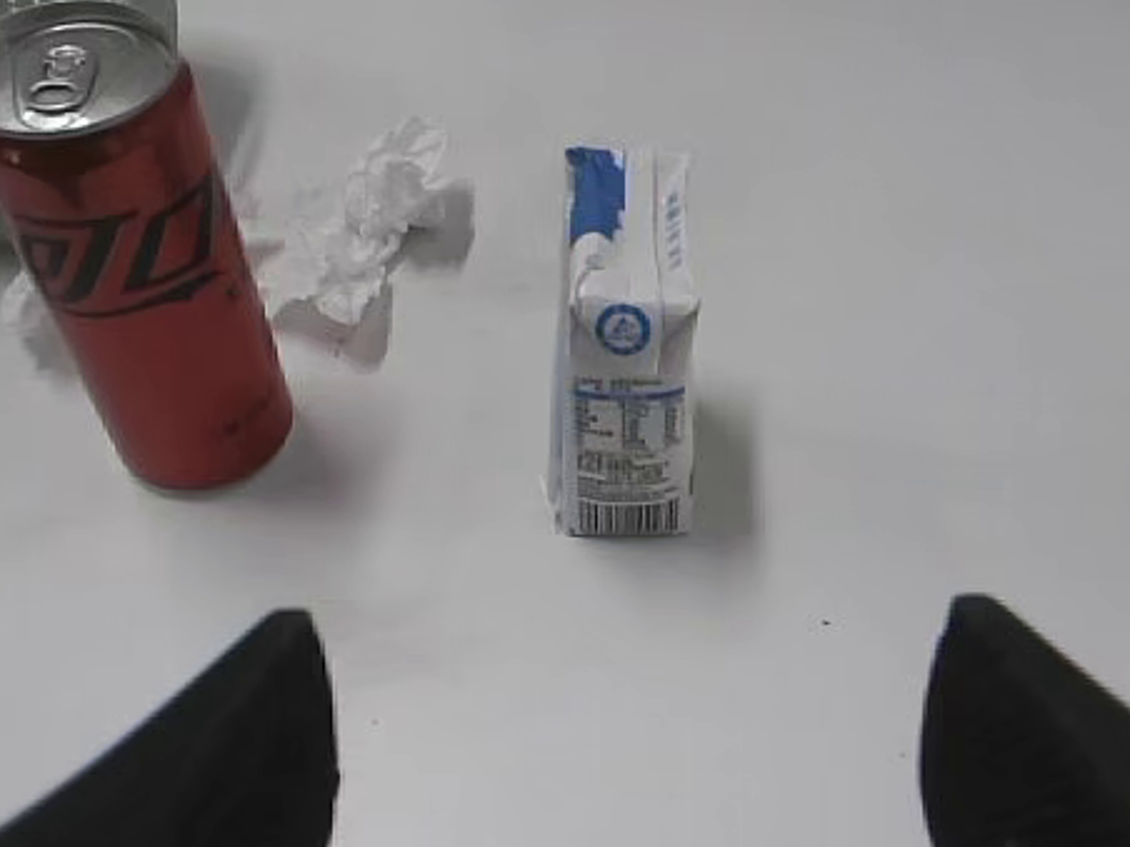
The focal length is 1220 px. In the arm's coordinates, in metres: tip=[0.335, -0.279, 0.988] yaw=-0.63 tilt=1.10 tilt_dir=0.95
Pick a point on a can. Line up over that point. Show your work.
Can: pixel (76, 106)
Going straight down, the gripper lands: below the picture
Error right in the picture ~ -0.128 m
Error up in the picture ~ 0.190 m
Picture right, in the arm's axes = (cos(yaw), sin(yaw)) = (cos(-0.63), sin(-0.63)) = (0.808, -0.589)
Picture up, in the arm's axes = (-sin(yaw), cos(yaw)) = (0.589, 0.808)
Move = error right * picture right + error up * picture up = -0.128 * (0.808, -0.589) + 0.190 * (0.589, 0.808) = (0.008, 0.229) m
New position = tip + move = (0.335, -0.279) + (0.008, 0.229) = (0.343, -0.050) m
Length of the move = sqrt(0.008**2 + 0.229**2) = 0.229 m
Already lined up (within 0.02 m)? 0.229 >= 0.02, so no
